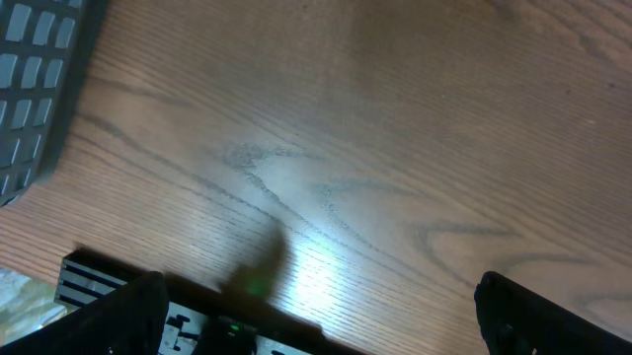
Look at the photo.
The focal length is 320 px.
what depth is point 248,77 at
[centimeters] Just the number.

31.7

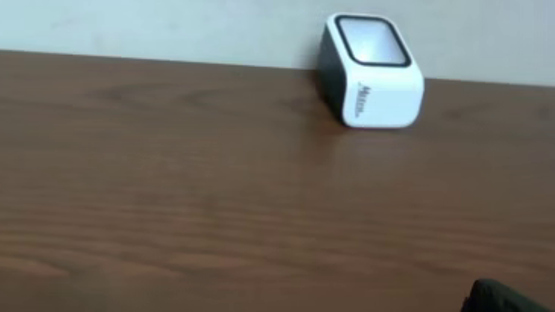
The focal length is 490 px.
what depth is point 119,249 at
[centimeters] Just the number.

32.8

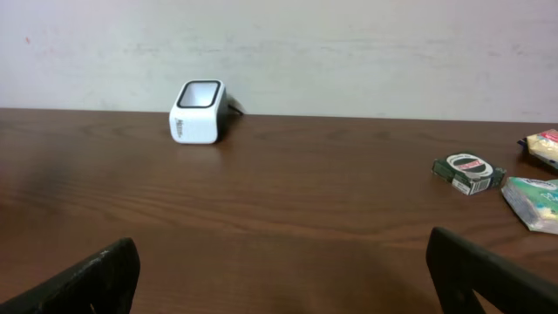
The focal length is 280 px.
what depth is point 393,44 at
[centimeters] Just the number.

50.3

